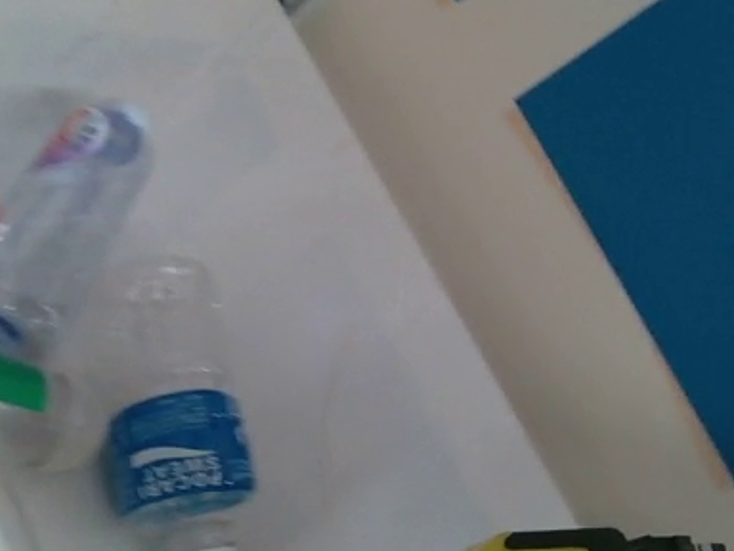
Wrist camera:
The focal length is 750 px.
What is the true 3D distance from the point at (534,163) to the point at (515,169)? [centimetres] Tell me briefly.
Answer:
My estimate is 1.9 centimeters.
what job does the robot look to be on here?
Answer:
Probably picking up or sorting empty plastic bottles, though no grasp is visible yet.
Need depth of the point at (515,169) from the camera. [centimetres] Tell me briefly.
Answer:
It's about 75.1 centimeters away.
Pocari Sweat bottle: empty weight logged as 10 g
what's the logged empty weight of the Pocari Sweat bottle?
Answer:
10 g
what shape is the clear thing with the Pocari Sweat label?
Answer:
roughly cylindrical, a bottle
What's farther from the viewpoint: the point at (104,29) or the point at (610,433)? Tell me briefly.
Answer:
Probably the point at (610,433).
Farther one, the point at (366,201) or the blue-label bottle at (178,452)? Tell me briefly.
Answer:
It's the point at (366,201).
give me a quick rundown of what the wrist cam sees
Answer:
Clear plastic bottles lie on a white surface at the left, one with a blue Pocari Sweat label, and there's a bit of green by the left edge. On the right is a beige area with a dark blue panel or sheet on it. Part of something yellow and black shows at the bottom edge, and the image is a bit blurry.
